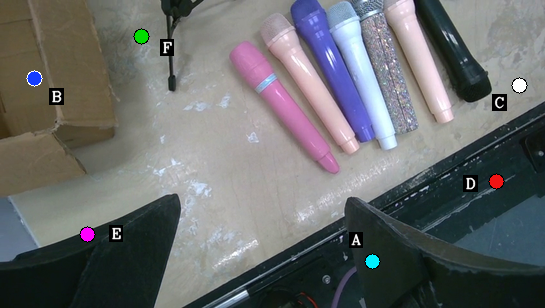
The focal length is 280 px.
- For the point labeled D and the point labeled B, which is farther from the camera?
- That would be the point labeled D.
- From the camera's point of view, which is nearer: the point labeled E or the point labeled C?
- The point labeled E is nearer.
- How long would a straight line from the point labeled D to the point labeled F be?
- About 25.0 in apart.
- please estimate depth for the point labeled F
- It's 16.0 in away.
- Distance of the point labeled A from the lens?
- Close to 4.2 in.
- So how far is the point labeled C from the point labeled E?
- My estimate is 26.2 in.
